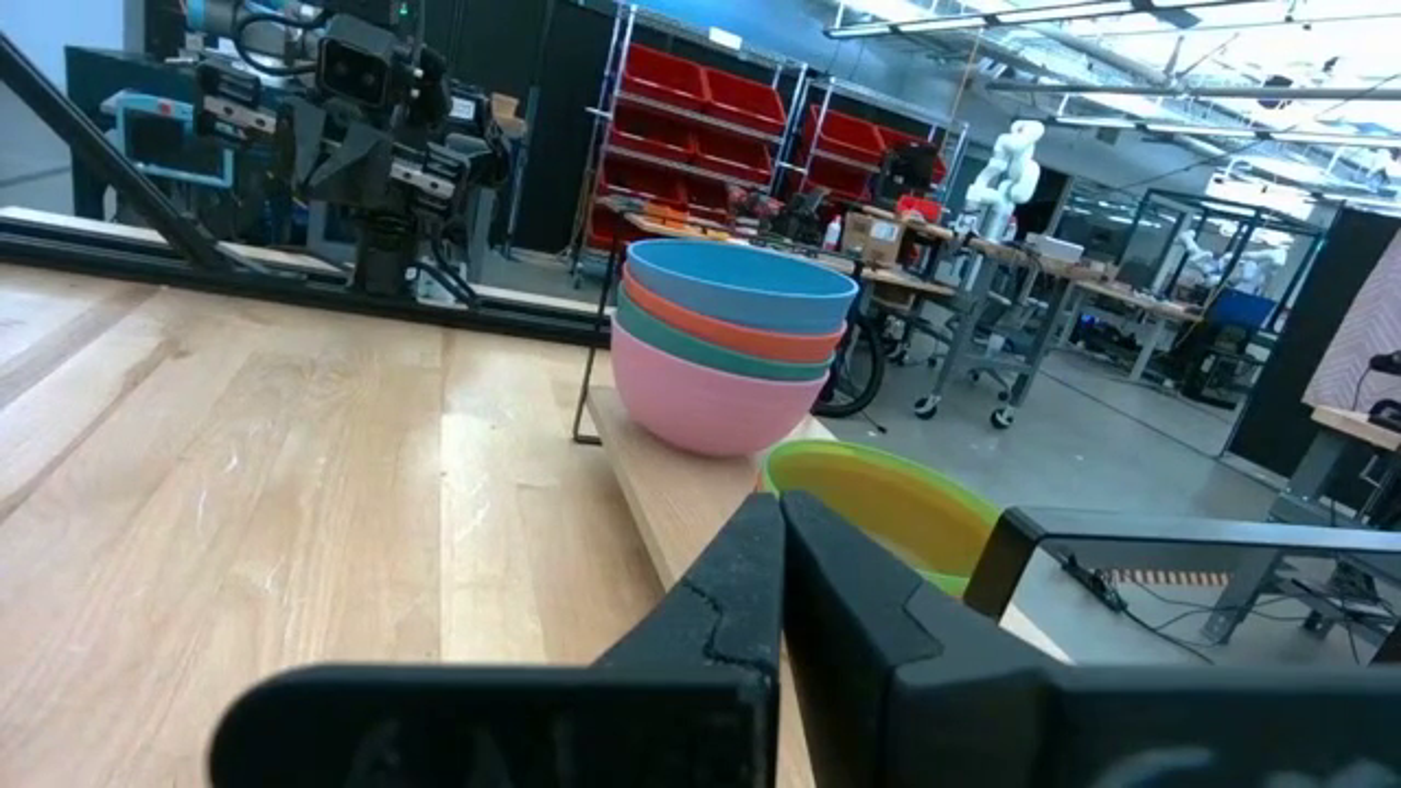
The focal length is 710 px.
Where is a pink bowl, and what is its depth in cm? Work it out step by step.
Position in the image: (723, 414)
Edge pixels: (616, 377), (798, 423)
Size in the image = sqrt((798 - 616)**2 + (423 - 377)**2) = 188 px
Real size ~ 11.8 cm
Depth = focal length * real size / size in the image = 710 * 11.8 / 188 = 44.6 cm
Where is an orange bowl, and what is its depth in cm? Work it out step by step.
Position in the image: (804, 349)
Edge pixels: (629, 297), (830, 349)
Size in the image = sqrt((830 - 629)**2 + (349 - 297)**2) = 208 px
Real size ~ 12.4 cm
Depth = focal length * real size / size in the image = 710 * 12.4 / 208 = 42.3 cm
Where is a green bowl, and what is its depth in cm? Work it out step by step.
Position in the image: (644, 327)
Edge pixels: (617, 312), (812, 378)
Size in the image = sqrt((812 - 617)**2 + (378 - 312)**2) = 206 px
Real size ~ 12.5 cm
Depth = focal length * real size / size in the image = 710 * 12.5 / 206 = 43.1 cm
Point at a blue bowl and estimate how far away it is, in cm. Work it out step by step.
Position in the image: (751, 294)
Edge pixels: (628, 260), (846, 308)
Size in the image = sqrt((846 - 628)**2 + (308 - 260)**2) = 223 px
Real size ~ 13.2 cm
Depth = focal length * real size / size in the image = 710 * 13.2 / 223 = 42.0 cm
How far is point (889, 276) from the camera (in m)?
3.55
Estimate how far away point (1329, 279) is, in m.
4.07
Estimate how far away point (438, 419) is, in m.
0.52
